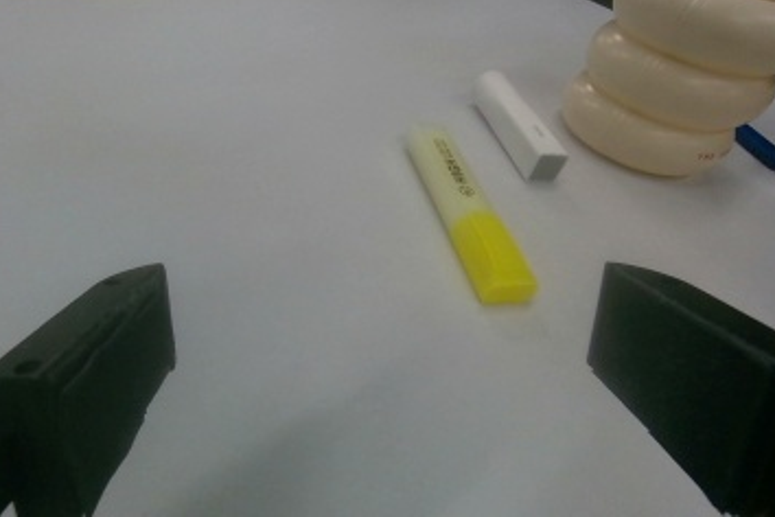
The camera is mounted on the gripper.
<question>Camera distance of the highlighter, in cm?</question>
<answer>21.3</answer>
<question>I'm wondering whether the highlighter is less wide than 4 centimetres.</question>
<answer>Yes</answer>
